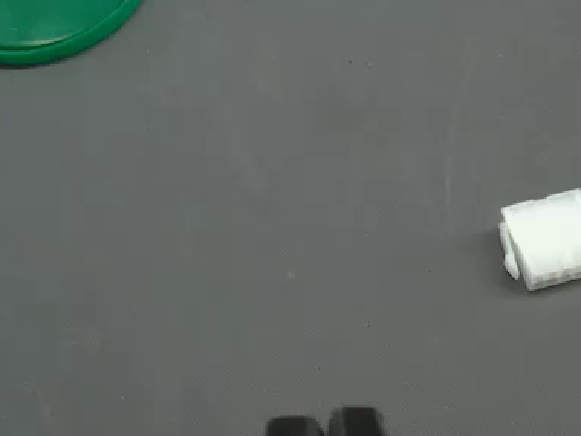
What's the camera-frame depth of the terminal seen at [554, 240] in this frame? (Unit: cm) 28.2 cm
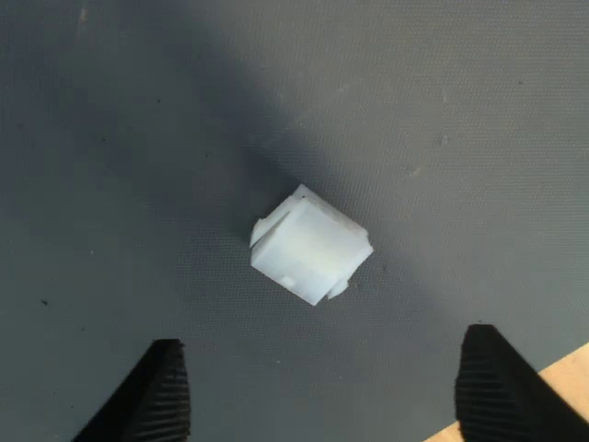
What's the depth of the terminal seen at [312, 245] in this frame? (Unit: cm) 14.6 cm
